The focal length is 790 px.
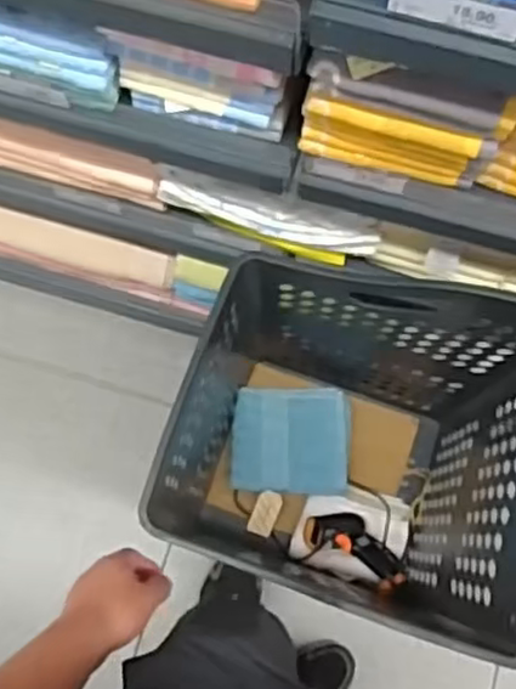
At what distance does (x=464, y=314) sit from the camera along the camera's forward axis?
1075mm

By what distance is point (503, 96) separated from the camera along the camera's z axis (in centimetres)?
68.9

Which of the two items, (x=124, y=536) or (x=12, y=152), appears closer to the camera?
(x=12, y=152)

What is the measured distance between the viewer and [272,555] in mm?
1432

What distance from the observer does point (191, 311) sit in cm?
142.7

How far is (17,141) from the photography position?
116.7cm

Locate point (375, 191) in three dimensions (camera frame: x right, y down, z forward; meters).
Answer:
(0.135, -0.175, 0.898)

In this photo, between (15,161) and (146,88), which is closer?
(146,88)

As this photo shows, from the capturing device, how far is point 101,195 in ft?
3.943

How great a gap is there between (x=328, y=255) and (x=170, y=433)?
0.353 meters

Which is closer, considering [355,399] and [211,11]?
[211,11]

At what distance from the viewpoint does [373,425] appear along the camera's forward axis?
4.836 feet

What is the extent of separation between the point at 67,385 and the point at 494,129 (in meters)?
1.140

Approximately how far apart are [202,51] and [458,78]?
0.252 meters

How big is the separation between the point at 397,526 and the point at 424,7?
100.1 centimetres

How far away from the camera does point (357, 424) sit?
1.461 m

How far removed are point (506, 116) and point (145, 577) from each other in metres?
0.522

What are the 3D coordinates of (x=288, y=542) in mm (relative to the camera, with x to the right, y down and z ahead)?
(54, 348, 1405)

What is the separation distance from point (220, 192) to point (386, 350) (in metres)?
0.395

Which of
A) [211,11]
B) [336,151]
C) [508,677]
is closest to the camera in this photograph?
[211,11]

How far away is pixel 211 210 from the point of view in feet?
3.715

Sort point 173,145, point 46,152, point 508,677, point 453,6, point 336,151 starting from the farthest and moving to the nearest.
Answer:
point 508,677 > point 46,152 > point 173,145 > point 336,151 > point 453,6

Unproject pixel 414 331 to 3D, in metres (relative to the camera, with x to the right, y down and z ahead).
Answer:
(0.225, -0.020, 1.133)
